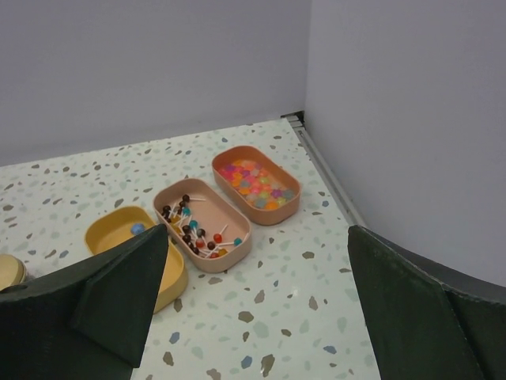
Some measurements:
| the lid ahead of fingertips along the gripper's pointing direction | 108 mm. |
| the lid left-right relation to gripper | Left. |
